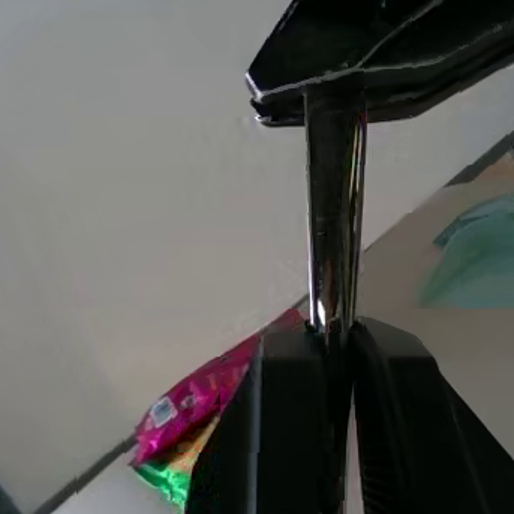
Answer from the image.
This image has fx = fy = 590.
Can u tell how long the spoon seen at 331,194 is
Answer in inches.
1.6 in

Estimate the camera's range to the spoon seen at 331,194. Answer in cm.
9.2 cm

